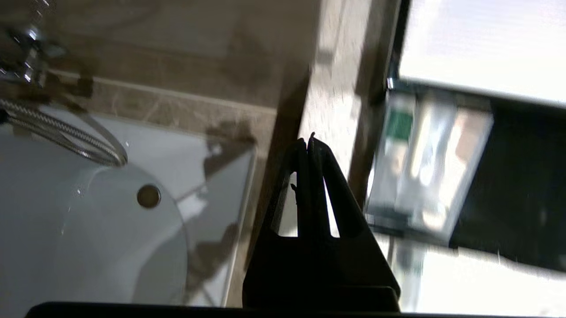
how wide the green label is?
26 millimetres

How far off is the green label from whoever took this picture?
318 millimetres

